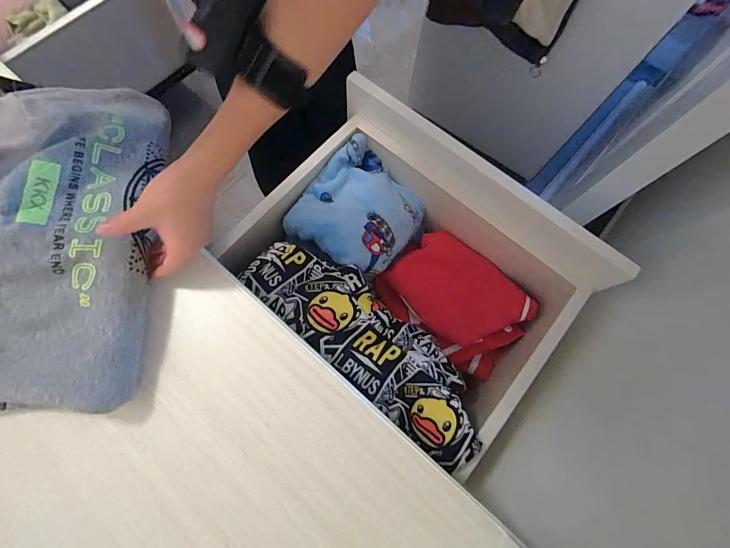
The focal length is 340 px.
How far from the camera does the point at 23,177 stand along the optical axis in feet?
1.045

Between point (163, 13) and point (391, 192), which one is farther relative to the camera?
point (163, 13)

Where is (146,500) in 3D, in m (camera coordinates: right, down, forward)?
(-0.206, 0.213, 0.319)

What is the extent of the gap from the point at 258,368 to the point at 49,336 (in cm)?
19.8

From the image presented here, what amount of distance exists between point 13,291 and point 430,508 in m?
0.443

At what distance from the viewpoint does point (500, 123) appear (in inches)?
27.92

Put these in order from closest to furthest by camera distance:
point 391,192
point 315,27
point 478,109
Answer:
point 315,27
point 391,192
point 478,109

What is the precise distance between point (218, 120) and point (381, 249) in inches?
12.02

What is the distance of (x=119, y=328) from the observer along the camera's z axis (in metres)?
0.320

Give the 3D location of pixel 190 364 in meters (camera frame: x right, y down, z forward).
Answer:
(-0.186, 0.096, 0.358)

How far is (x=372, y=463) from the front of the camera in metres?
0.338

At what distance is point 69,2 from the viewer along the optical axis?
663mm

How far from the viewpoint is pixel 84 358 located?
0.309 m

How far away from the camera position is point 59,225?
32.0 centimetres

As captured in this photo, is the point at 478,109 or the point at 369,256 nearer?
the point at 369,256

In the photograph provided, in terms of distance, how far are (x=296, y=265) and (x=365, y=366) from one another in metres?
0.170

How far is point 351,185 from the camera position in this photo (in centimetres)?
55.7

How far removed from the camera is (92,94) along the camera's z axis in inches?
16.74

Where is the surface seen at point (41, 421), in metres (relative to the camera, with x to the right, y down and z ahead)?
(-0.323, 0.147, 0.335)

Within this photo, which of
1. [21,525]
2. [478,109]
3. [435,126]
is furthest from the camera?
[478,109]

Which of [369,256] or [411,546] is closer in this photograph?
[411,546]

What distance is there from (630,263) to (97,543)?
2.108 ft

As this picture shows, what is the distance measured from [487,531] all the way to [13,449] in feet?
1.530
